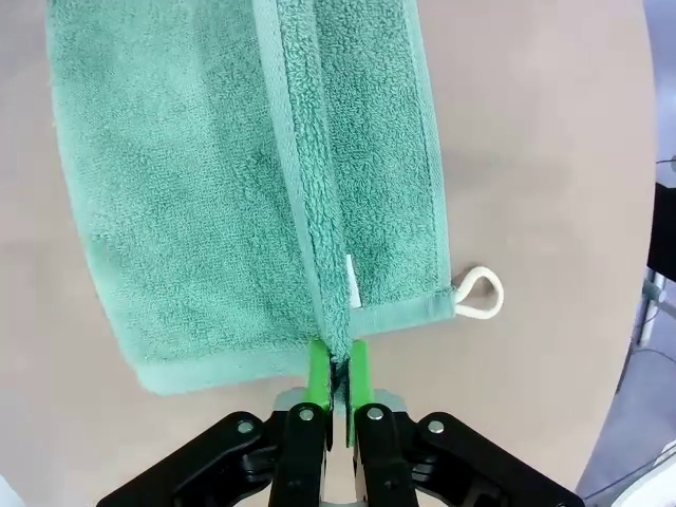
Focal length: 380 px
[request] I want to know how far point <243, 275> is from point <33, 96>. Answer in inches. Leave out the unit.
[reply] 6.1
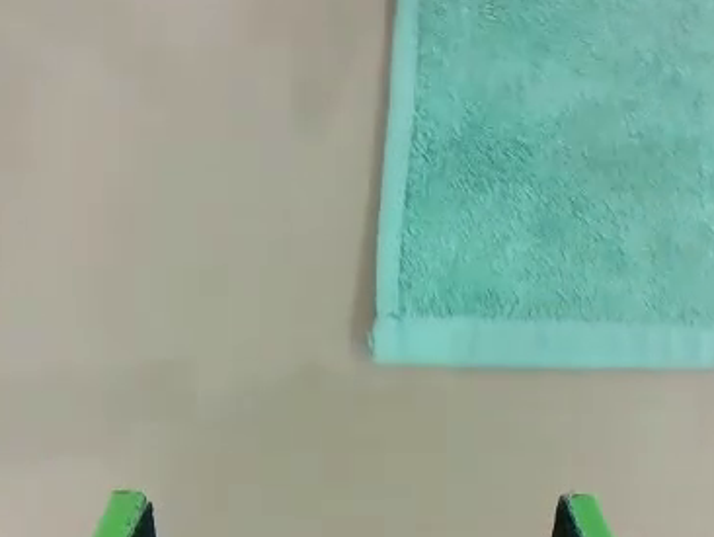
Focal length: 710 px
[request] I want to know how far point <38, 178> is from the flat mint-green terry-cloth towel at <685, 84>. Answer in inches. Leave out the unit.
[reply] 8.9
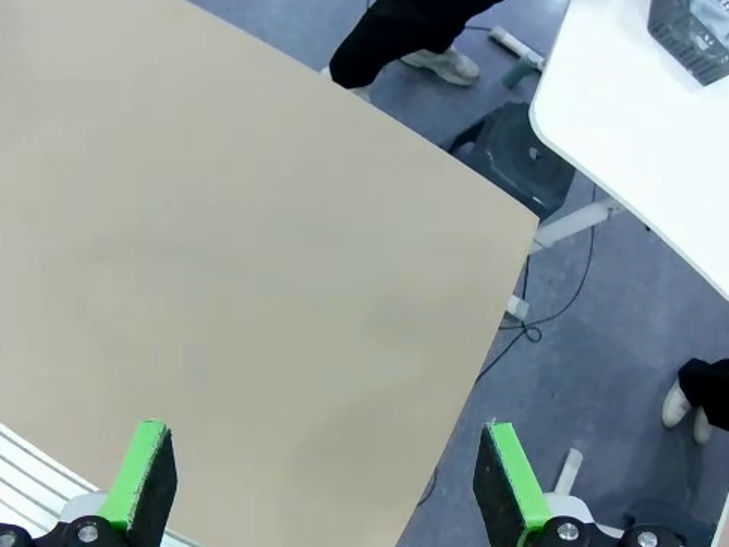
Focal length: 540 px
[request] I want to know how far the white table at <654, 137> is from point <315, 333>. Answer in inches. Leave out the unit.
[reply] 29.7
